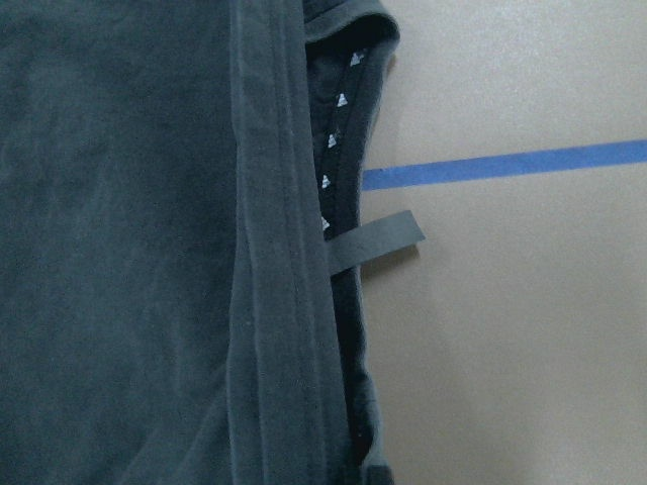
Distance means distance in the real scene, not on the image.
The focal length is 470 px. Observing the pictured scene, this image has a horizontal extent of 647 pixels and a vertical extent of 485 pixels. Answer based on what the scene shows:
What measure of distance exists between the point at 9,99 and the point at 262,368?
0.215 m

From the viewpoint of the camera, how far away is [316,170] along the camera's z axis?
21.4 centimetres

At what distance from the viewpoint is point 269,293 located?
154 mm

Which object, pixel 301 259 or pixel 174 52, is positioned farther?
pixel 174 52

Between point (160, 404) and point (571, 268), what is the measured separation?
19.1cm

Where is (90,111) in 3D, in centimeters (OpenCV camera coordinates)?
(-12.0, -6.7, 24.0)

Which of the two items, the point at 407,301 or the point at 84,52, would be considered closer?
the point at 407,301

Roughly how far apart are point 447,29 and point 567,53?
2.16 inches

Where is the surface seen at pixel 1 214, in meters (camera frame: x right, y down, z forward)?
(-0.168, -0.014, 0.242)

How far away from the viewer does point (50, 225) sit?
0.238 meters

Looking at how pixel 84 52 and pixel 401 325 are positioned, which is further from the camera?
pixel 84 52

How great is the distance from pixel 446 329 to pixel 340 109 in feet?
0.364

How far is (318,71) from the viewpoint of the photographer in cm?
22.3

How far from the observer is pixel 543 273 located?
0.657ft

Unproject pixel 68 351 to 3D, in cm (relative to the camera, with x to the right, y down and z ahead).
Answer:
(-12.5, 5.4, 22.8)

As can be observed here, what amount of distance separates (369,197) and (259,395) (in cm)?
10.6

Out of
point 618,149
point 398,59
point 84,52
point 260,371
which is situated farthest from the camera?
point 84,52

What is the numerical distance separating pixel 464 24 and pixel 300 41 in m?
0.087

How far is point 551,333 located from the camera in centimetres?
19.7

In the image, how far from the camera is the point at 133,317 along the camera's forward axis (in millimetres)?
221

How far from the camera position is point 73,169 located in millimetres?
238

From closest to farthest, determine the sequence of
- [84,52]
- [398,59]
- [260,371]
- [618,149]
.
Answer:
[260,371]
[618,149]
[398,59]
[84,52]

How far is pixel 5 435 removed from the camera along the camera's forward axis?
0.738 feet
